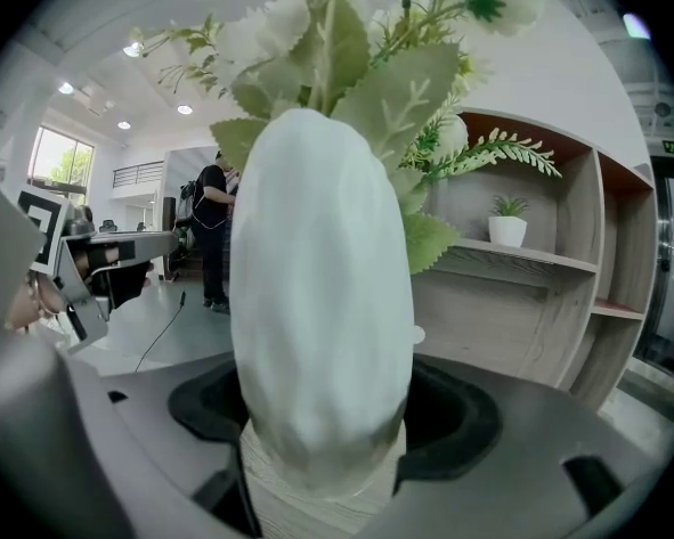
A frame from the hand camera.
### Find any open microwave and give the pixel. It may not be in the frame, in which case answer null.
null

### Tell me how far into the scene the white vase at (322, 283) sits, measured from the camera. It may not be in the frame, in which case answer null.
~6 centimetres

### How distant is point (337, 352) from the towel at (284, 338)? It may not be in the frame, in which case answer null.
null

